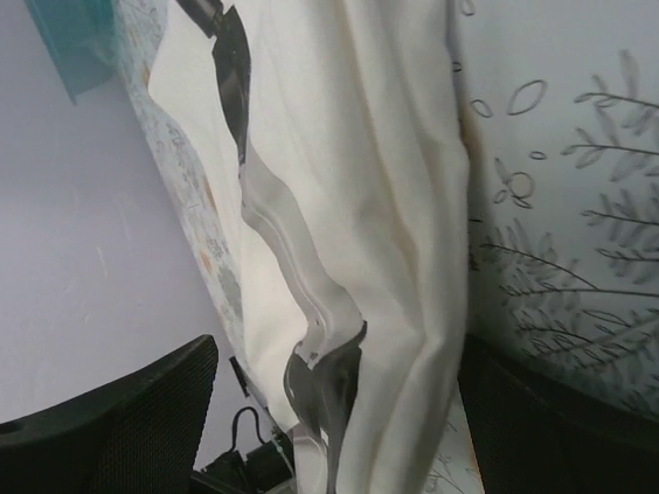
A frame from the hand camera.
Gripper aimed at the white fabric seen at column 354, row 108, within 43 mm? No.
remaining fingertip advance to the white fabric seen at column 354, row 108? Around 1.8 cm.
